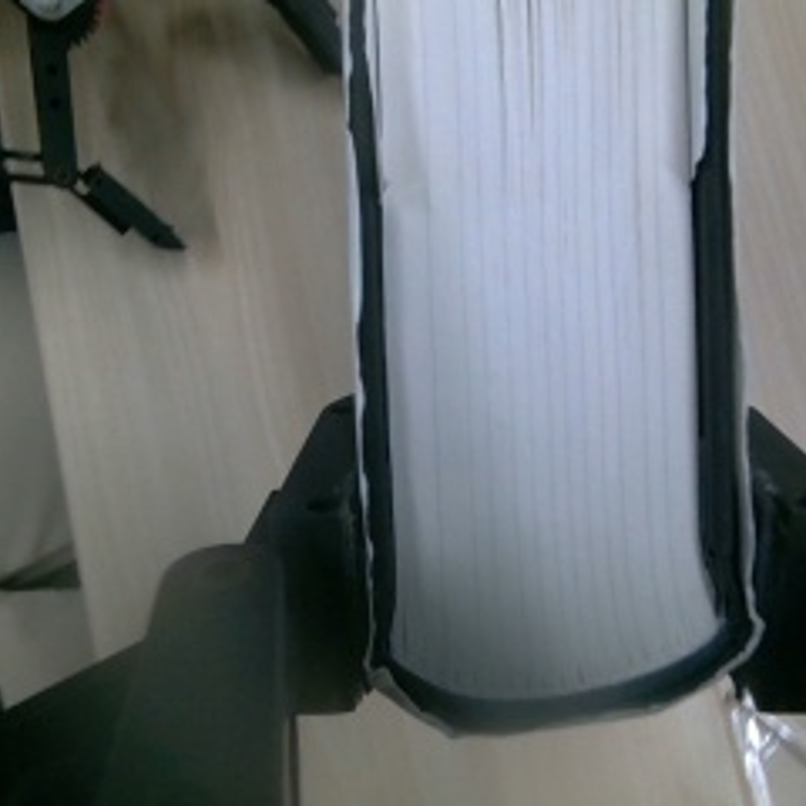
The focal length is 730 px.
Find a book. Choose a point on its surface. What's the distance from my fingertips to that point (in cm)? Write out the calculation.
Where the fingertips would meet: at (523, 444), depth ≈ 11.2 cm
Book: at (552, 451), depth ≈ 8.3 cm
Ahead = object depth - fingertip depth = 8.3 - 11.2 = -2.9 cm
Right of the fingertips ≈ 0.1 cm
Down from the fingertips ≈ -0.1 cm
Straight-line distance = √(ahead² + right² + down²) = √((-2.9)² + 0.1² + (-0.1)²) = 2.9 cm
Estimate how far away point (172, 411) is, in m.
0.287
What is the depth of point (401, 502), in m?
0.085
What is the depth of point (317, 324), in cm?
29.0
